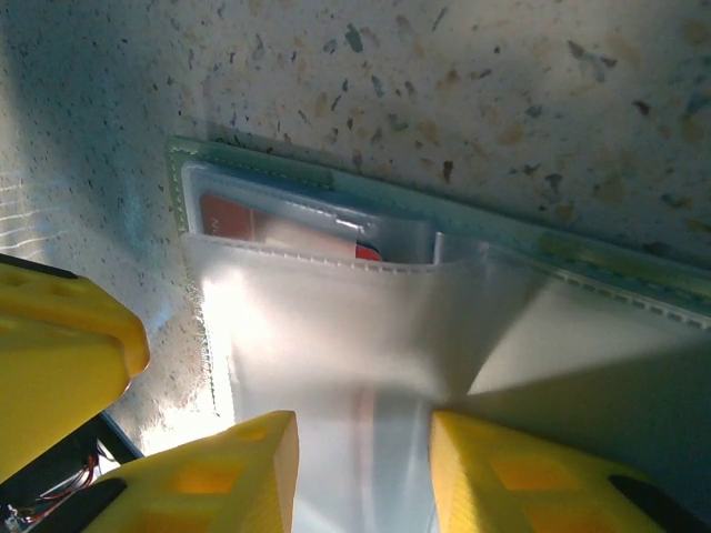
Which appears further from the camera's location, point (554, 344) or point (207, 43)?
point (207, 43)

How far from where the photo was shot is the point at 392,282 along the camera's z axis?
8.1cm

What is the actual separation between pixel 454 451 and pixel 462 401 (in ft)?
0.049

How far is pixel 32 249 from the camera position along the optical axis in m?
0.292

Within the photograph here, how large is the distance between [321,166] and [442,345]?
0.148 ft

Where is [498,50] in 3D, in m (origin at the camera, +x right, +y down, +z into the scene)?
(0.021, -0.032, 0.063)

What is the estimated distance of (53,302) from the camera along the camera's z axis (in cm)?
11.8

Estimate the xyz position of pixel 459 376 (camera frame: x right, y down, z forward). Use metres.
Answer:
(0.020, 0.020, 0.083)

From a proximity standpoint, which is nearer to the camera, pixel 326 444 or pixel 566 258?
pixel 566 258

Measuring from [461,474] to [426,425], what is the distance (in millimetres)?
27

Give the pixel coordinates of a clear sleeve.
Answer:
(333, 322)

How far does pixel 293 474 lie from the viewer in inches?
3.46

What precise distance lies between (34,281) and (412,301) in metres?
0.115

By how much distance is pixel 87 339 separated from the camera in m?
0.102

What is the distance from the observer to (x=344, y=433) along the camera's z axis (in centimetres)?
10.9

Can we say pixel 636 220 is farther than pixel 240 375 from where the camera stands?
No

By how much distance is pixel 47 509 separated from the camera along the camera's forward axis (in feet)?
1.078

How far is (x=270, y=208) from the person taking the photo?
9.3cm
